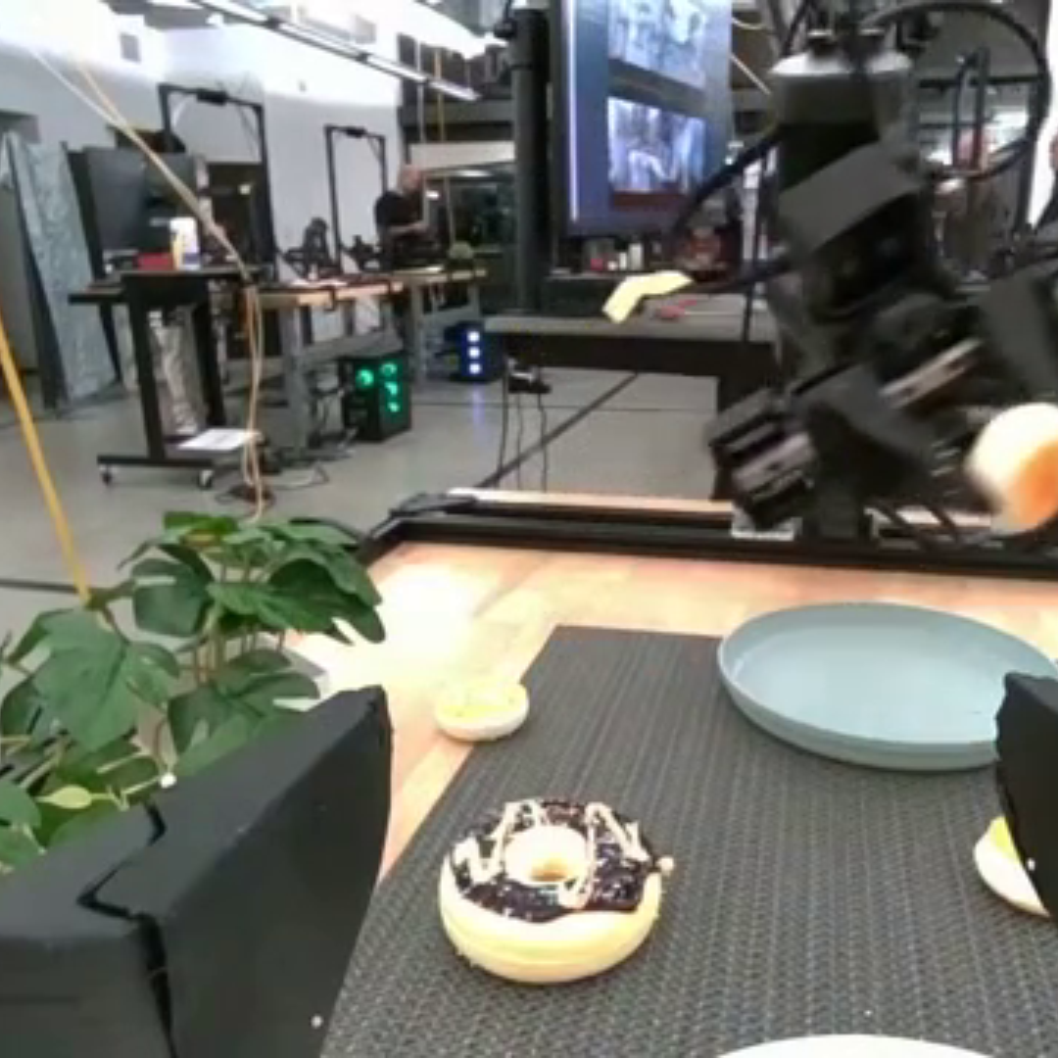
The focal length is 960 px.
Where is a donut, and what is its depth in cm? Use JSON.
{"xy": [553, 871], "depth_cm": 35.2}
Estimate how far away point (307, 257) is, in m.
4.462
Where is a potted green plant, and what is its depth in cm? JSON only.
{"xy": [116, 700], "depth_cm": 34.8}
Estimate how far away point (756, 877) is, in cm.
38.9
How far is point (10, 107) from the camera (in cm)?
472.3
